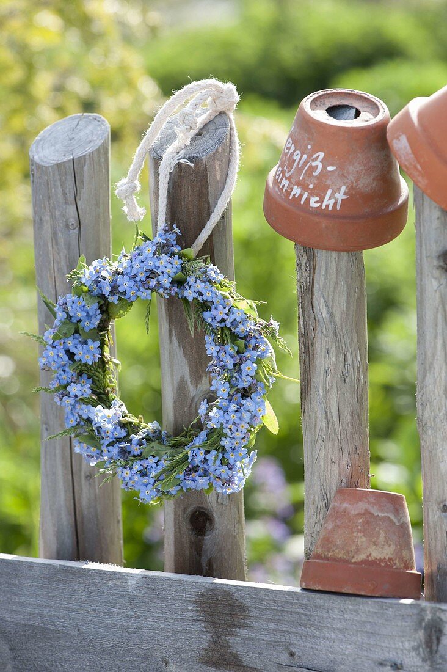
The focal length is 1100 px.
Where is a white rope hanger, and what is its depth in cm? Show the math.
Position in the image: (185, 130)
Edges: (157, 230), (215, 79)
Apparent span = sqrt((215 - 157)^2 + (230 - 79)^2) = 162 px
Actual span: about 12.7 cm
Depth = focal length * actual span / apparent span = 1100 * 12.7 / 162 = 86.2 cm
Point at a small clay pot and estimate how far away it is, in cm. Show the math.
Position in the image: (337, 176)
Edges: (333, 248), (342, 88)
Apparent span = sqrt((342 - 333)^2 + (248 - 88)^2) = 160 px
Actual span: about 11.7 cm
Depth = focal length * actual span / apparent span = 1100 * 11.7 / 160 = 80.4 cm
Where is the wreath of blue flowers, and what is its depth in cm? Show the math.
Position in the image: (99, 369)
Edges: (107, 259), (218, 490)
Apparent span = sqrt((218 - 107)^2 + (490 - 259)^2) = 256 px
Actual span: about 20.2 cm
Depth = focal length * actual span / apparent span = 1100 * 20.2 / 256 = 86.8 cm
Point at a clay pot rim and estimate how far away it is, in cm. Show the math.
Position in the image: (360, 579)
Edges: (302, 572), (419, 584)
Apparent span = sqrt((419 - 302)^2 + (584 - 572)^2) = 118 px
Actual span: about 8.7 cm
Depth = focal length * actual span / apparent span = 1100 * 8.7 / 118 = 81.1 cm
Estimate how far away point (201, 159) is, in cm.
86.7
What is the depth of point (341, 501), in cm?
83.6
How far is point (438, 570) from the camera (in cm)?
82.4
